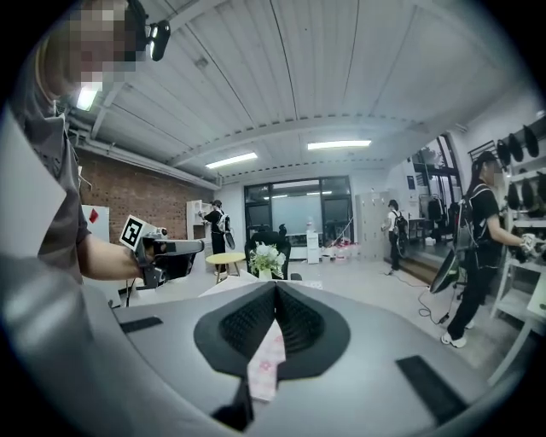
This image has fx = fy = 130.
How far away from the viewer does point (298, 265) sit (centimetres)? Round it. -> It's about 323 centimetres away.
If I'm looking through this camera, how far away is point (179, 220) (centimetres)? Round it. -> It's roughly 302 centimetres from the lens.
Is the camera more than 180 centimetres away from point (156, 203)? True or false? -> True.
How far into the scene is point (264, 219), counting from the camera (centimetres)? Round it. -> 428 centimetres, roughly.
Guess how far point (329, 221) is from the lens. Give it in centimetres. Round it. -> About 378 centimetres.
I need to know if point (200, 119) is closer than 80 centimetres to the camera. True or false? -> False.
